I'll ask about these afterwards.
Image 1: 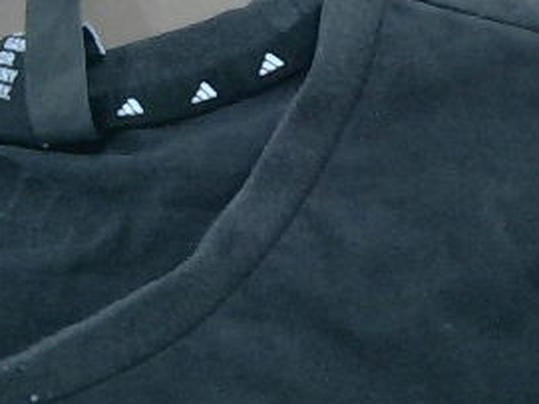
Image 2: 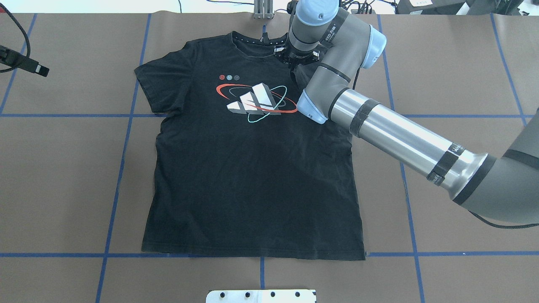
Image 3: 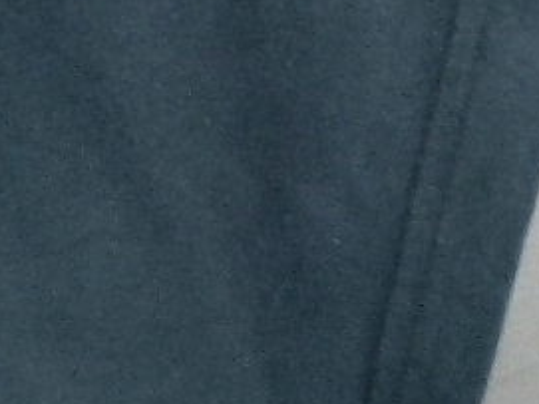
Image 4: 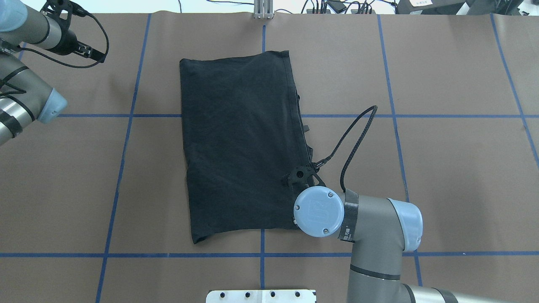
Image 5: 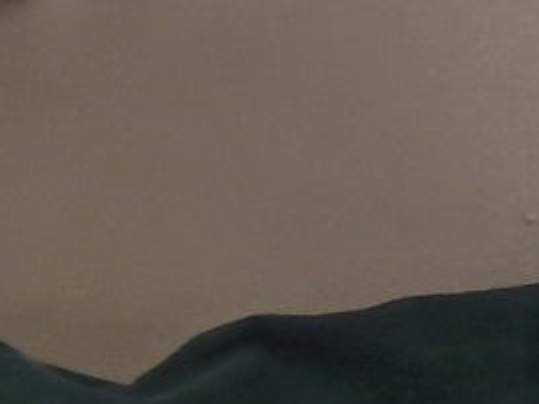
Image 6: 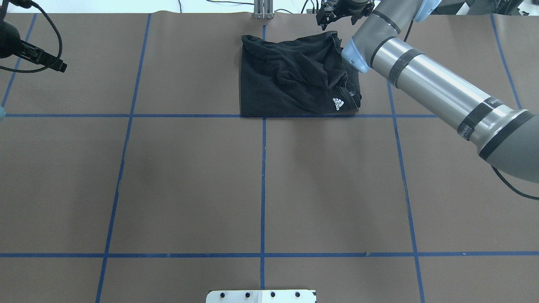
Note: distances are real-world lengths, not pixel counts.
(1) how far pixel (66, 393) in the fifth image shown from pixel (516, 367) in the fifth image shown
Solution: approx 4.6 in
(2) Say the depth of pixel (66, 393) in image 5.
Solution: Close to 9.3 in.
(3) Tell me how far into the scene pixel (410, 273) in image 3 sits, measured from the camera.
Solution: Maybe 6.6 in.
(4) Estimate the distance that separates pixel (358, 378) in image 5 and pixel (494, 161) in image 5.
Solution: 2.9 in or so.
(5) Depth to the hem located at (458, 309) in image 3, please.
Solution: That's 6.5 in.
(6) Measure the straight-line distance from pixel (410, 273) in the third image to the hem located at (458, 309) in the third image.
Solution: My estimate is 0.4 in.
